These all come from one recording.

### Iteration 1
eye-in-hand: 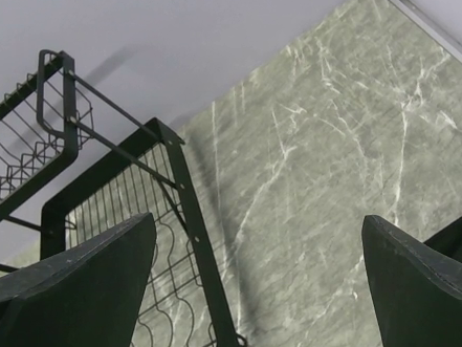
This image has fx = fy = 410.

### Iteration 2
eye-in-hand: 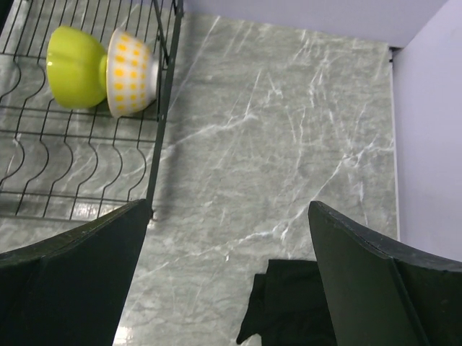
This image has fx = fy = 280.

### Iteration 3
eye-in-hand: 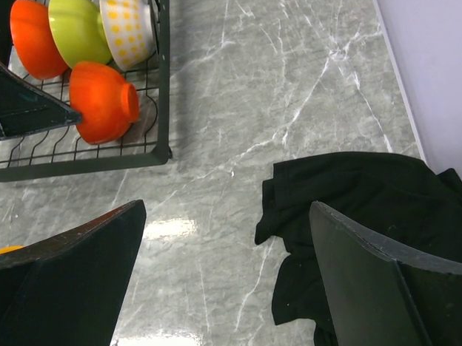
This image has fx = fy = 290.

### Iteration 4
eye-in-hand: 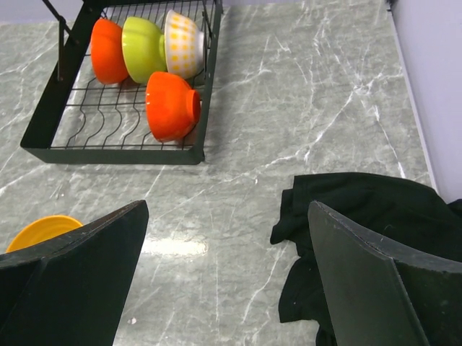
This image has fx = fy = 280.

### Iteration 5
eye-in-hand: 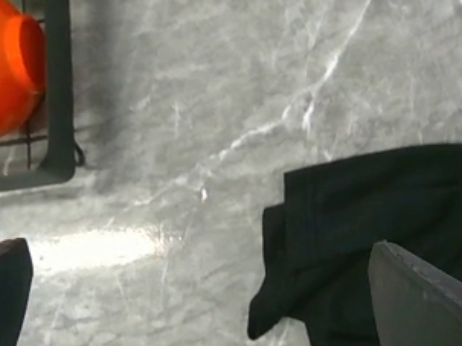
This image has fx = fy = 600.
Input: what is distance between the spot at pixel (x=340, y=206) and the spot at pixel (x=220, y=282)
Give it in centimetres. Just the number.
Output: 9.8
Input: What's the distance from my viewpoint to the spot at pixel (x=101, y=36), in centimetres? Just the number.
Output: 46.5
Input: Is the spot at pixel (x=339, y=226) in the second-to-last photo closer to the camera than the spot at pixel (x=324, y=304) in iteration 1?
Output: yes
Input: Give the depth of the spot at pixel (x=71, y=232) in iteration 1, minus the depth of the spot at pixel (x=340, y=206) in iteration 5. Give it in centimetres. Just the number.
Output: 40.2
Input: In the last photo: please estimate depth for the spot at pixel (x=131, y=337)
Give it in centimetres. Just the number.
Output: 41.7
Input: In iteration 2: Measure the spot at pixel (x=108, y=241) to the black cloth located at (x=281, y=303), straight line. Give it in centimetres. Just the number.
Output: 32.4
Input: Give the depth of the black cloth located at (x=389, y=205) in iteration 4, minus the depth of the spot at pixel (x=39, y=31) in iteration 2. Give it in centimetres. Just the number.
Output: -9.4
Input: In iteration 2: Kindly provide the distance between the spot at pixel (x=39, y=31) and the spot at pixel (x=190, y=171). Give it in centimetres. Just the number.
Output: 35.9
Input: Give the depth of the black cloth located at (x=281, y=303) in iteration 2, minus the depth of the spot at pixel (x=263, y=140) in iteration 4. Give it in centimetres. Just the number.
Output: -10.9
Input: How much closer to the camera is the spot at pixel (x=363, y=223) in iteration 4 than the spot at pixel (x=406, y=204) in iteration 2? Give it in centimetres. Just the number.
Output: 7.4
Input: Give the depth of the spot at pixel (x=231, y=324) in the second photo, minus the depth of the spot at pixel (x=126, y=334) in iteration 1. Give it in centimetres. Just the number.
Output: 26.2
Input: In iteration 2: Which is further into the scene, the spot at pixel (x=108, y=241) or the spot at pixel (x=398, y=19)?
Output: spot at pixel (x=398, y=19)
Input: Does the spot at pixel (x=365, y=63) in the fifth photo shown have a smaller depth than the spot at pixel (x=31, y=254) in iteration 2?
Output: no
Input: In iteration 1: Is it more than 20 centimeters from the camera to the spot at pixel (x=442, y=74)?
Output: yes
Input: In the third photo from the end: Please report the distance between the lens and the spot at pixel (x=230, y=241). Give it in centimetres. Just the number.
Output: 39.0
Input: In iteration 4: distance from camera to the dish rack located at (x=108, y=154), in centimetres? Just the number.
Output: 43.4
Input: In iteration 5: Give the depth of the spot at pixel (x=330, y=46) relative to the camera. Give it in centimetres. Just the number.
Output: 43.8
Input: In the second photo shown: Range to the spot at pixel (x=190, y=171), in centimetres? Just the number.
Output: 43.8
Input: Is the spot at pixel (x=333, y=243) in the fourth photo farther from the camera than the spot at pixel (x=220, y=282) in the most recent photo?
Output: no
